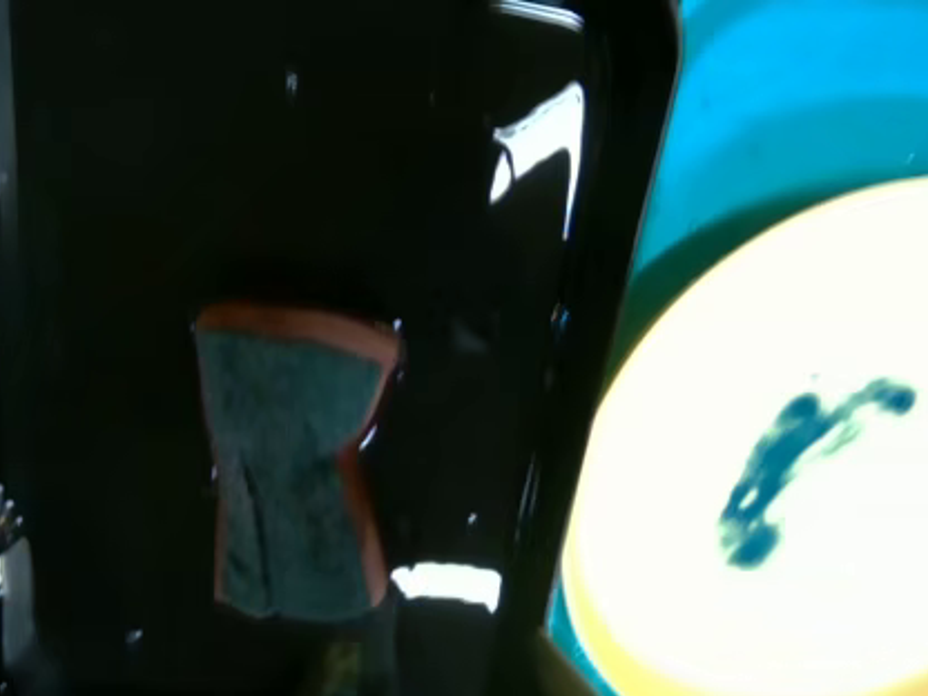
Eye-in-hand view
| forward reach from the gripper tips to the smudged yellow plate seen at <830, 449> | 126 mm. |
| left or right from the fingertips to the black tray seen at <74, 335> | Left. |
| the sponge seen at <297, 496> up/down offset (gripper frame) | Down 44 mm. |
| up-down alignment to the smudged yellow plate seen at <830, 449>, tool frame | Down 40 mm. |
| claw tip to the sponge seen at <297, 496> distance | 120 mm. |
